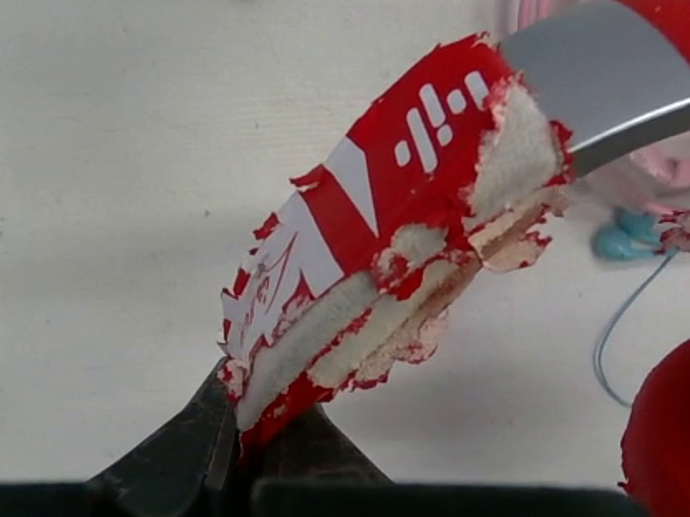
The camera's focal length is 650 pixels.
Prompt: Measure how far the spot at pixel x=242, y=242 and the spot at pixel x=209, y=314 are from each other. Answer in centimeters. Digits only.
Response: 3.7

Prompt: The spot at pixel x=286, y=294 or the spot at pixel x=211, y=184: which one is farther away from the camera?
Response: spot at pixel x=211, y=184

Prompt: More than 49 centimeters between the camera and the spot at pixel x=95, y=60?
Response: no

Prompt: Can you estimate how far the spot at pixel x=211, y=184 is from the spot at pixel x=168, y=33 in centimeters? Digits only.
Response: 6.8

